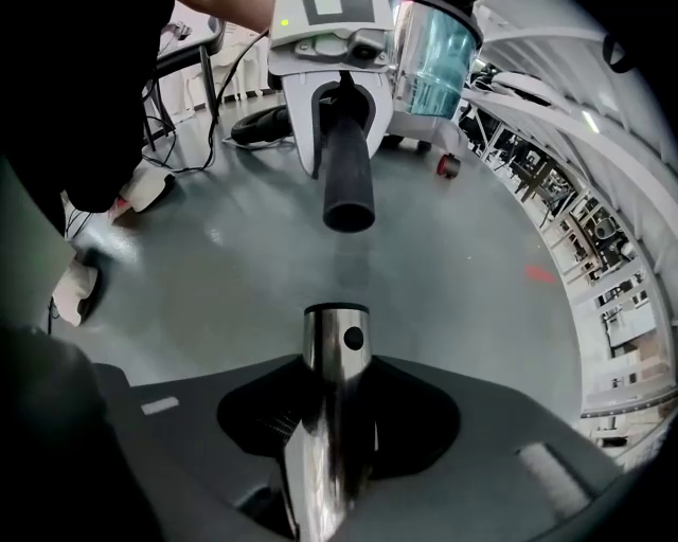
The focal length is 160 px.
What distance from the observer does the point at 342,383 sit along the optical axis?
0.252ft

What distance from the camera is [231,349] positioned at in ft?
0.339

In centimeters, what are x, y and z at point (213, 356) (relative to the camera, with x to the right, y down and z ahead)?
(-10.0, 6.6, 9.9)

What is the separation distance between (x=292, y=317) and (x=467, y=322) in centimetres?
16.4

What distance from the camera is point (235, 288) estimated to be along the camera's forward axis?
12.9 cm

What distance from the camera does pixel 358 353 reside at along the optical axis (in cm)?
8.1

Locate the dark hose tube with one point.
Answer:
(348, 174)

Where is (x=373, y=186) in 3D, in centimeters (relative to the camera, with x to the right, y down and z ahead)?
(5.1, -12.9, 21.9)

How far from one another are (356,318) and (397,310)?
5.9cm

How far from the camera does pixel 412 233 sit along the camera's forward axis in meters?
0.179

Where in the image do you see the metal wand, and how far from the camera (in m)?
(334, 349), 0.080 m

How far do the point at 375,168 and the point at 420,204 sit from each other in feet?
0.355

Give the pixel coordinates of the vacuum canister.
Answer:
[435, 53]

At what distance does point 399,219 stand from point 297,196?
0.137 meters

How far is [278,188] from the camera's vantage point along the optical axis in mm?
202

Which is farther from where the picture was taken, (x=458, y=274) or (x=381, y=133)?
(x=458, y=274)

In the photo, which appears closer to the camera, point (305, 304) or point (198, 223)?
point (305, 304)

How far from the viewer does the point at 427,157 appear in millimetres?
324

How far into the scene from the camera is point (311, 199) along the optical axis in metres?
0.194

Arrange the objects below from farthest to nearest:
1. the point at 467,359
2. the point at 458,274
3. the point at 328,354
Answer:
the point at 458,274
the point at 467,359
the point at 328,354
